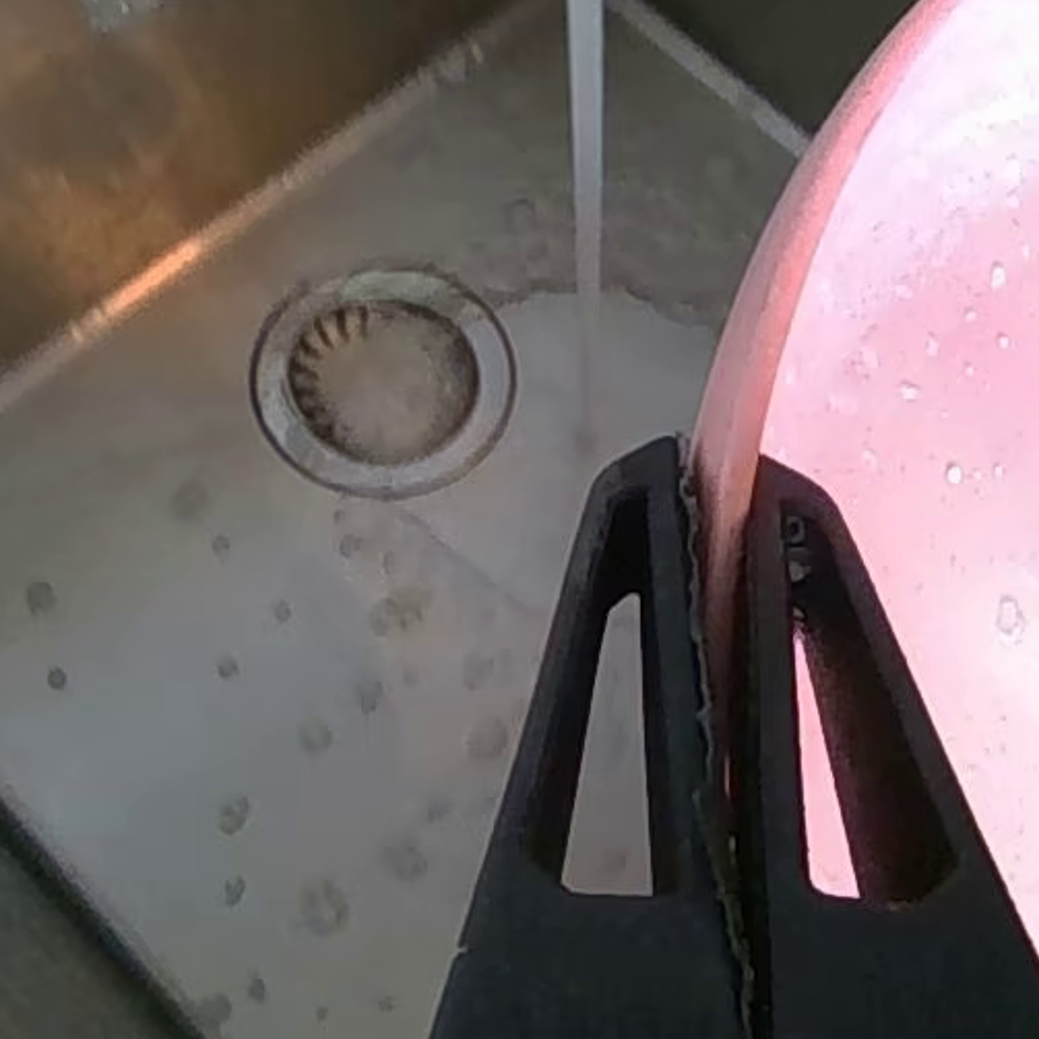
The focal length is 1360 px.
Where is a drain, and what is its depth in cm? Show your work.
Pixel: (381, 374)
Endpoints: (253, 383), (513, 383)
Apparent span = 513 - 253 = 260 px
Physical span ~ 11.9 cm
Depth = focal length * physical span / apparent span = 1360 * 11.9 / 260 = 62.2 cm
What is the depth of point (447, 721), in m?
0.555
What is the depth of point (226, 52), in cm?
56.0
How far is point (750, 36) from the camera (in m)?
0.645
